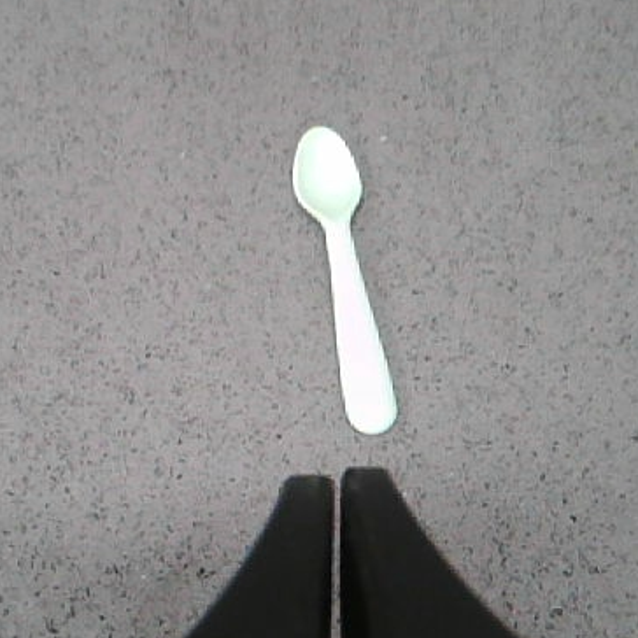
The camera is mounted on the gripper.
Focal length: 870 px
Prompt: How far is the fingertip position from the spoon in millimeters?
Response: 312

